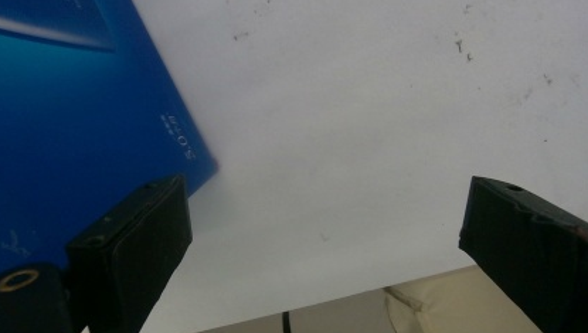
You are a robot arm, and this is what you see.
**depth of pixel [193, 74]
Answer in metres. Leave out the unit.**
0.219

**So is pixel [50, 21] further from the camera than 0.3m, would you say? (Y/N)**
N.

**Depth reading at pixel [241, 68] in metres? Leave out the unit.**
0.214

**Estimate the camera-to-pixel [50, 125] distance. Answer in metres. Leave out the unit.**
0.117

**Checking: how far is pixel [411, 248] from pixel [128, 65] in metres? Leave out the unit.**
0.237

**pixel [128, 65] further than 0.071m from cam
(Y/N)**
Y.

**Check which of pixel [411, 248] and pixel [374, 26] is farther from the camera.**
pixel [411, 248]

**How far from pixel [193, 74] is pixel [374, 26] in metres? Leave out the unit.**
0.129

